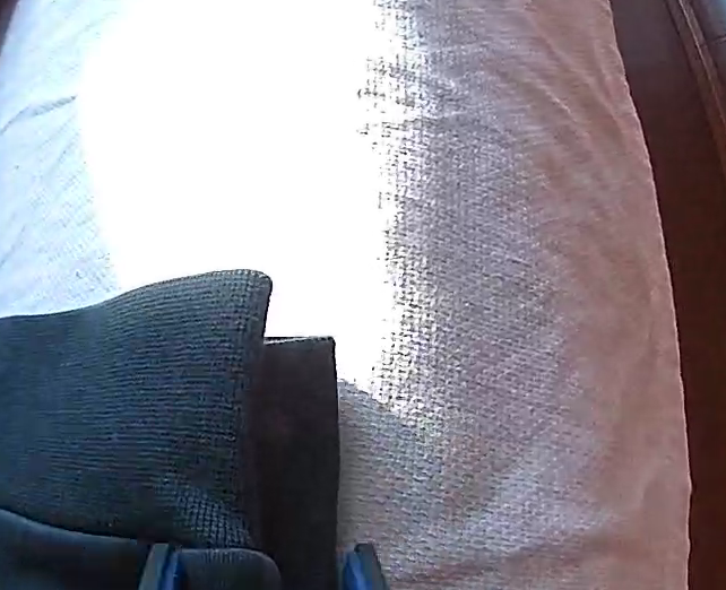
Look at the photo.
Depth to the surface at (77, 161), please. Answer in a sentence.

The distance between the camera and the surface at (77, 161) comes out to 21.8 centimetres.

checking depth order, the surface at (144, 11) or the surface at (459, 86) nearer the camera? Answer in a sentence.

Between the surface at (459, 86) and the surface at (144, 11), the nearer to the camera turns out to be the surface at (459, 86).

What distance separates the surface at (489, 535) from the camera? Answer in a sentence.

The distance between the camera and the surface at (489, 535) comes out to 11.4 centimetres.

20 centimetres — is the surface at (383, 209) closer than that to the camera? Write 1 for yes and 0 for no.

1

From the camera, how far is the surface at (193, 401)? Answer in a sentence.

The surface at (193, 401) lies at roughly 11.6 centimetres from the camera.

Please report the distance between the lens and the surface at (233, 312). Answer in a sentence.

The distance between the camera and the surface at (233, 312) comes out to 12.0 centimetres.

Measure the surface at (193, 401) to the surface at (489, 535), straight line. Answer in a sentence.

The real-world distance between the surface at (193, 401) and the surface at (489, 535) is approximately 5.6 centimetres.

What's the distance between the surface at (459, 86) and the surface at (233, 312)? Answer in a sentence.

Measured in 3D, the distance from the surface at (459, 86) to the surface at (233, 312) is 6.9 centimetres.

